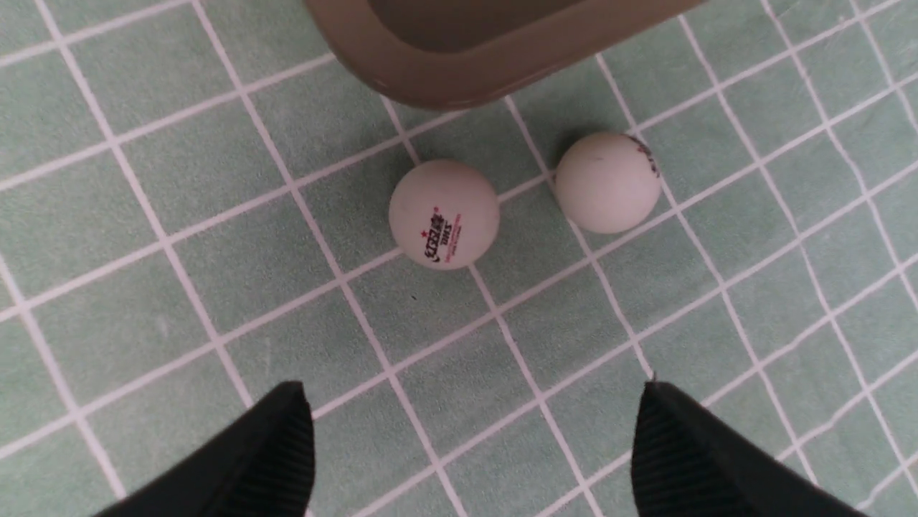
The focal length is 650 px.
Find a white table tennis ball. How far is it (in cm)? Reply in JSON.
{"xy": [445, 210], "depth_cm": 21.5}
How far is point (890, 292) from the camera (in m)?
0.309
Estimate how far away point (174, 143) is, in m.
0.233
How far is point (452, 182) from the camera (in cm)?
21.9
